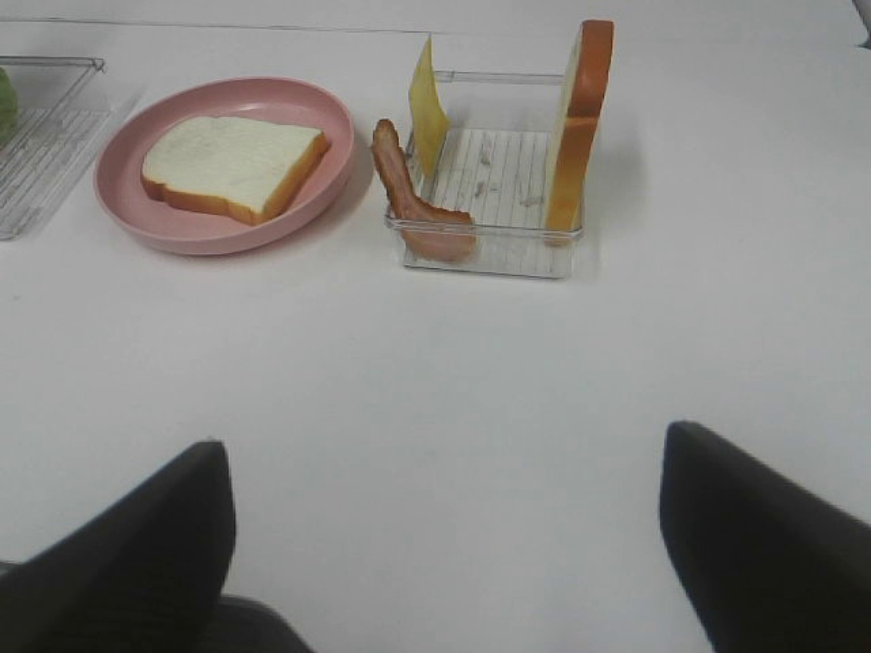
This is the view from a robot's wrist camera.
<question>Gripper aimed at the pinched bacon strip at <449, 248>, within 1.3 inches? Answer yes or no.</question>
<answer>No</answer>
<question>How far is it, along the gripper's heading, from the fingertips to the pinched bacon strip at <449, 248>? A rough figure will do.</question>
<answer>14 inches</answer>
